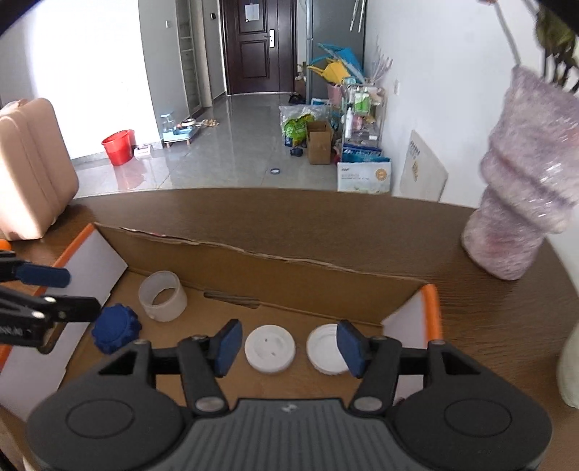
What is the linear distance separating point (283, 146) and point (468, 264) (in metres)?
2.184

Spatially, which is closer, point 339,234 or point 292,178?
point 339,234

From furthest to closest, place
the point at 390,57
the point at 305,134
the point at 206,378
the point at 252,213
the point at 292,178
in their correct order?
the point at 305,134 → the point at 292,178 → the point at 390,57 → the point at 252,213 → the point at 206,378

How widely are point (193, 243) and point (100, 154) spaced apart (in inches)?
124.72

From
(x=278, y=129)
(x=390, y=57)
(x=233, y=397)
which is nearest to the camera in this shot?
(x=233, y=397)

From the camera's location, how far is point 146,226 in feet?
1.066

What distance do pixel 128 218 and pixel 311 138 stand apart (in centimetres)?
171.7

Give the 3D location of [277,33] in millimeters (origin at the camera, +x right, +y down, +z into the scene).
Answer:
(-213, -3387, 2930)

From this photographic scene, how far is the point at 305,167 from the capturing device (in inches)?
75.12

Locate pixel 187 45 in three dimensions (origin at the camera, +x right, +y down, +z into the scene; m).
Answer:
(-1.284, -2.664, 2.332)

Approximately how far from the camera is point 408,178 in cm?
108.9

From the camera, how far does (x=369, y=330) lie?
216 mm

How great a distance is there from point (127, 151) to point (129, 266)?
105.22 inches

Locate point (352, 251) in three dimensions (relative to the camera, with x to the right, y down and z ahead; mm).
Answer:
(67, -11, 290)

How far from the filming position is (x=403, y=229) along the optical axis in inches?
12.35

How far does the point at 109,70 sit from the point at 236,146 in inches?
61.91

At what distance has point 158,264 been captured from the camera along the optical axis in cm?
24.0

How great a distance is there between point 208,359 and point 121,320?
18.2 centimetres

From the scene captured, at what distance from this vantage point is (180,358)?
7.8cm

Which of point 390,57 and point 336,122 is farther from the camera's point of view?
point 336,122

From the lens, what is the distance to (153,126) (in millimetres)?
2125

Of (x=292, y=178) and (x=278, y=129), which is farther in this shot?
(x=278, y=129)

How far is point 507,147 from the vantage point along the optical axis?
183mm
